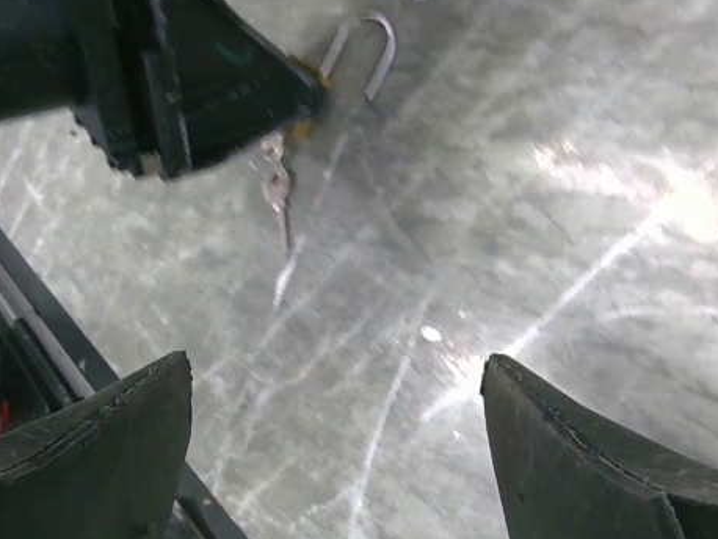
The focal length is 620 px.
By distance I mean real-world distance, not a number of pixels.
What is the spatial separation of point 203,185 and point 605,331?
0.234m

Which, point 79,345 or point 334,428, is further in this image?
point 79,345

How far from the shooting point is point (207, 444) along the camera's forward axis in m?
0.315

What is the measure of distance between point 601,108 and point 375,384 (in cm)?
13.2

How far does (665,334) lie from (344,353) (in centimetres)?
12.8

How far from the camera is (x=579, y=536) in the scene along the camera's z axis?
8.3cm

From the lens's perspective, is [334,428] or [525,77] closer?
[525,77]

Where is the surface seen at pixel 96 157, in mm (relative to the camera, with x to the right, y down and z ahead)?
(-185, -79, 435)

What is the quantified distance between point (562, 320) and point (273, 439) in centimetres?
14.8

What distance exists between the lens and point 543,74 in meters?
0.220

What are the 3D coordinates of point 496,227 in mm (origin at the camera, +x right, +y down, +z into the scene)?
(50, -15, 224)

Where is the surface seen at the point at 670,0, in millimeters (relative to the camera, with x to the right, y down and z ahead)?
(98, -84, 194)

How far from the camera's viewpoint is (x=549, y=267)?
0.685ft

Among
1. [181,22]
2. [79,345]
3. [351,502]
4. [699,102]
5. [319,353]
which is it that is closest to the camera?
[699,102]

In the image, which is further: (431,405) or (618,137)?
(431,405)

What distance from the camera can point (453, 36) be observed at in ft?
0.811

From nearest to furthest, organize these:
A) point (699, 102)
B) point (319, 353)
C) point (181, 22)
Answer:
point (699, 102) → point (181, 22) → point (319, 353)

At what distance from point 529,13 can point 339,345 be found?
0.150 meters

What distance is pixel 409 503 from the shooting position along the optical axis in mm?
232

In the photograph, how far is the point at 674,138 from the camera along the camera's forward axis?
0.188m

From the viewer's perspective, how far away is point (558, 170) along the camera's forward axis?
0.211 metres

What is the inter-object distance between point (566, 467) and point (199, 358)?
0.266 meters

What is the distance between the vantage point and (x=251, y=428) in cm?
29.5
